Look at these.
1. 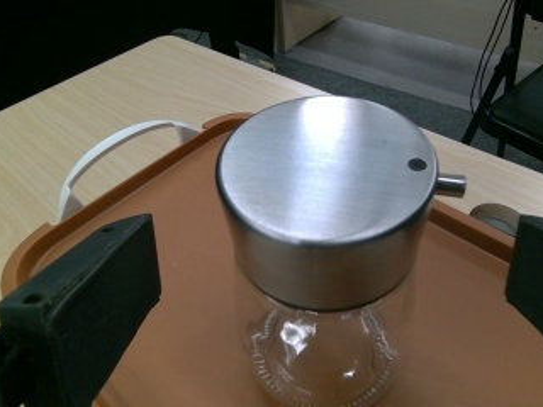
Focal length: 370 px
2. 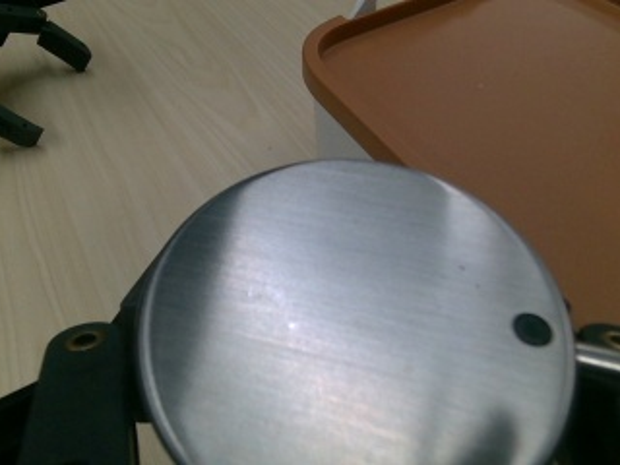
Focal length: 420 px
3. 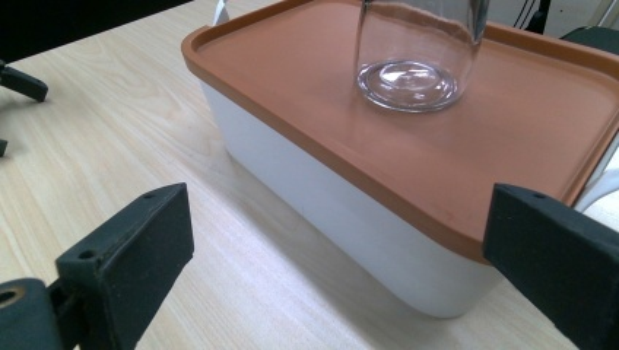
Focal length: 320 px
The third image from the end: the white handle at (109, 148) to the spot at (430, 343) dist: 0.196 metres.
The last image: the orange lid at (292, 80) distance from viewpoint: 0.205 metres.
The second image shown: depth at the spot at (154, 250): 0.248 metres.
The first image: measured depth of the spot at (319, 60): 1.800 metres.
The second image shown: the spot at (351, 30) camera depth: 0.211 metres.
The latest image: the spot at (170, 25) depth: 0.502 metres.
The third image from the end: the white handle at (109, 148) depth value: 0.217 metres.
